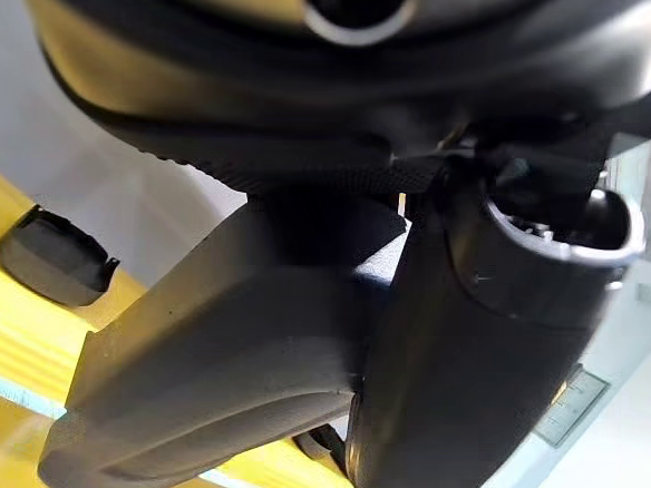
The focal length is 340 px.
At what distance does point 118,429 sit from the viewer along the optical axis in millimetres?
128

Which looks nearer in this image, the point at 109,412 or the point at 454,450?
the point at 454,450

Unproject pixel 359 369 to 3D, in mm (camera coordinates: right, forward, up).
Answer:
(10, 92, -35)

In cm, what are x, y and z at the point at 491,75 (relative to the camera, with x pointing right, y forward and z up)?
(2.4, 4.7, 2.4)

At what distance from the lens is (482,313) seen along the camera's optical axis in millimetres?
62

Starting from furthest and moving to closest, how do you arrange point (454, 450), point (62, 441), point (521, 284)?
point (62, 441) > point (454, 450) > point (521, 284)

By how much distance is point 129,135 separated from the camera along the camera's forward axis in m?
0.067

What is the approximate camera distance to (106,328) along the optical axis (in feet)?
0.491

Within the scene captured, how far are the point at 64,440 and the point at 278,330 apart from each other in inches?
4.59

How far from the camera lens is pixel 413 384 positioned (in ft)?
0.241

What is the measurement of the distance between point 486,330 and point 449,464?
46 millimetres

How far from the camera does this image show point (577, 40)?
43 millimetres

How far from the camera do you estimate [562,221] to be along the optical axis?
0.060 meters

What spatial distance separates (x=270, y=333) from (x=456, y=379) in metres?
0.052

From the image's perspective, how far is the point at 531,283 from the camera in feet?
0.189

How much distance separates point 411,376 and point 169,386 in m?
0.083

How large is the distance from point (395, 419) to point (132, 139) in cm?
8.4

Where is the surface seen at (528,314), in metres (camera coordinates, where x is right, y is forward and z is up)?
(0.039, 0.060, -0.013)

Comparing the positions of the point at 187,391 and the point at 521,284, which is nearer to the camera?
the point at 521,284

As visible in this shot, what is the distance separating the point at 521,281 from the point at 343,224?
51 millimetres

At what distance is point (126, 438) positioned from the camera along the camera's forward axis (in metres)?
0.129

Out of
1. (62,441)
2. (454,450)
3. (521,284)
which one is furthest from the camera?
(62,441)

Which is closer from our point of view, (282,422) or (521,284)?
(521,284)
